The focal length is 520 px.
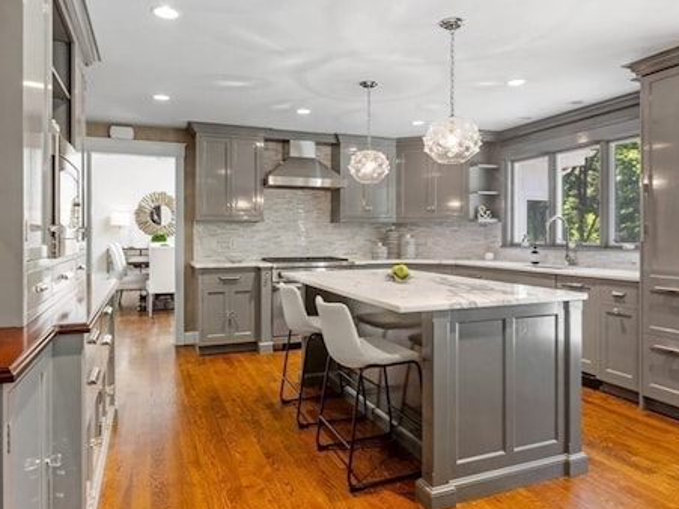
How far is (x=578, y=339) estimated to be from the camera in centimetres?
262

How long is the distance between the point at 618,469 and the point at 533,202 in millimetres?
3762

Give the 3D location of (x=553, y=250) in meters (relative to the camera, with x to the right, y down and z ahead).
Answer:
(2.26, -0.04, 5.53)

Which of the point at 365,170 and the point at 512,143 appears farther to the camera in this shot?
the point at 512,143

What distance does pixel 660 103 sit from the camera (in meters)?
3.51

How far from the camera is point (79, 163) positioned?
10.0 feet

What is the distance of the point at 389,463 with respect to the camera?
2709mm

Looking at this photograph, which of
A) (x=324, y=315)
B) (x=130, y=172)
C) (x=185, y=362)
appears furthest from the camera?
(x=130, y=172)

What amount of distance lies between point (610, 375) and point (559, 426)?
1620 millimetres

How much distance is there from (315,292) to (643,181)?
8.20 feet

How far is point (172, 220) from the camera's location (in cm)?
988

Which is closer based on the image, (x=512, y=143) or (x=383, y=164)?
(x=383, y=164)

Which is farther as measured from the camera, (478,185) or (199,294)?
(478,185)

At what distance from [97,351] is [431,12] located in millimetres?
2412

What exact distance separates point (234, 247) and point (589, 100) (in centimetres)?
385

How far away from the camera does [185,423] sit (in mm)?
3308

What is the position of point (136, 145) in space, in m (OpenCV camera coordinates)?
(-2.14, -1.14, 5.50)

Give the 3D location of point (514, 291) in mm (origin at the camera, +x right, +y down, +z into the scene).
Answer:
(907, 194, 2709)

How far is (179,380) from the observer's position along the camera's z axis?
436 cm

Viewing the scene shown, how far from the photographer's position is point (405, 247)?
6555 mm

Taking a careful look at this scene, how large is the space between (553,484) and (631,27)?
259 centimetres

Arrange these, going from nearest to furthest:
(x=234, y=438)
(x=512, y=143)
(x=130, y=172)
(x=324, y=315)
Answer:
(x=324, y=315) < (x=234, y=438) < (x=512, y=143) < (x=130, y=172)

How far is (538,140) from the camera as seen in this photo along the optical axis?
5571 millimetres
